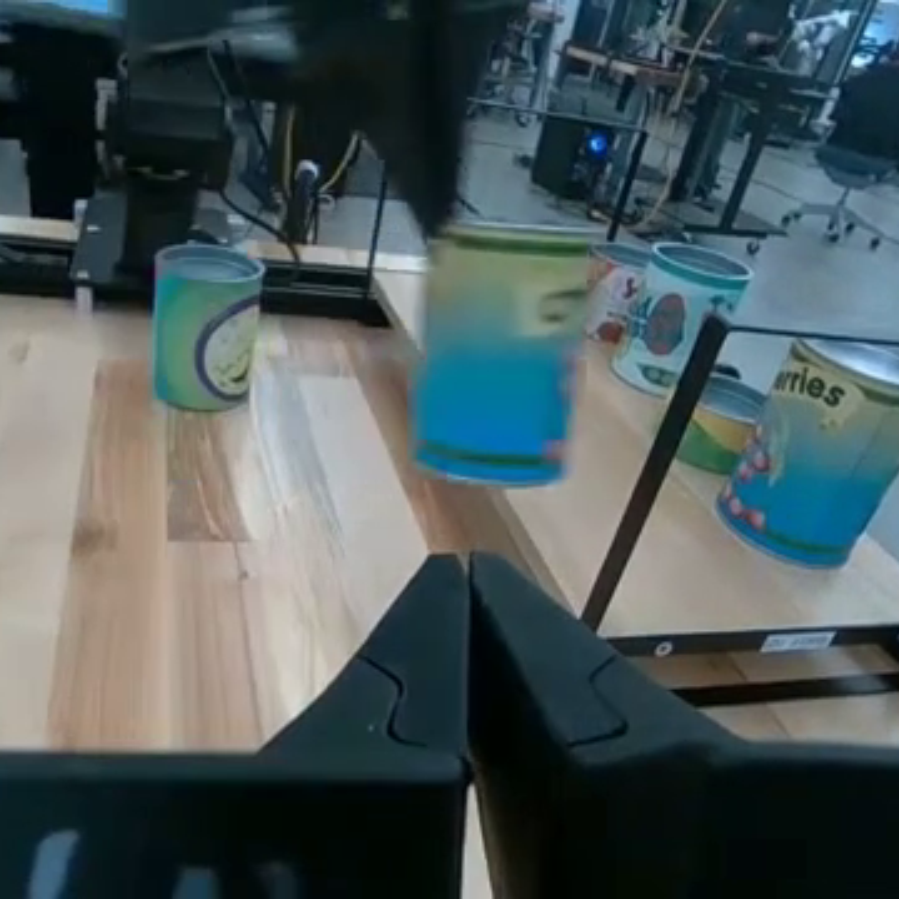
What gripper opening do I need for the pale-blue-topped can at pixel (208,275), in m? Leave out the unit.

0.061

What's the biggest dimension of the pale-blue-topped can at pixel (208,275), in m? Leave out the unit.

0.104

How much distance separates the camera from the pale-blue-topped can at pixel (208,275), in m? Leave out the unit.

0.477

